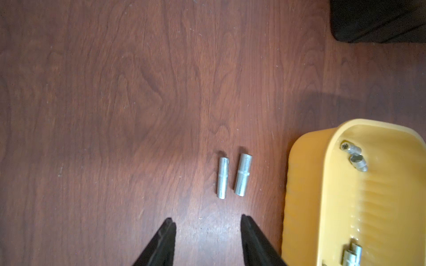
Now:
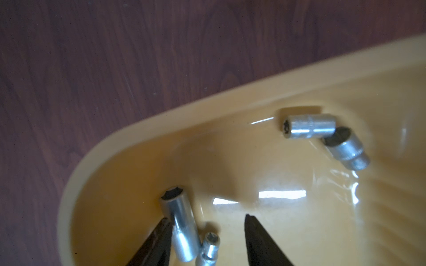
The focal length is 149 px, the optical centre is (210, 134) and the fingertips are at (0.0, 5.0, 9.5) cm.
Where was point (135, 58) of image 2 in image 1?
[276, 87]
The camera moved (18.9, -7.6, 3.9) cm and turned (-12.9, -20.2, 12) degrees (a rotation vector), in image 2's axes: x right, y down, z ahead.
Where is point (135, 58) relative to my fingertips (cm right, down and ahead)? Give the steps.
Same point in image 1: (276, 87)
Lens distortion: small
Corrected for the turn = (276, 87) rotated by (12.9, 20.2, -12) degrees = (348, 0)
Shift in x = 348 - 135 = 213 px
Pixels from centre = 348 - 210 = 138 px
Depth = (focal length · move right - pixels from centre · move ahead) / shift = (149 · 18.9 - 138 · 3.9) / 213 = (2816.1 - 538.2) / 213 = 2277.9 / 213 = 10.7 cm
Right of the camera ≈ -5.4 cm
Down from the camera ≈ -5.1 cm
Offset = (right, down, depth) - fingertips = (-5.4, -5.1, 10.7) - (0.0, 5.0, 9.5) = (-5.4, -10.1, 1.2) cm
Between the fingers? no
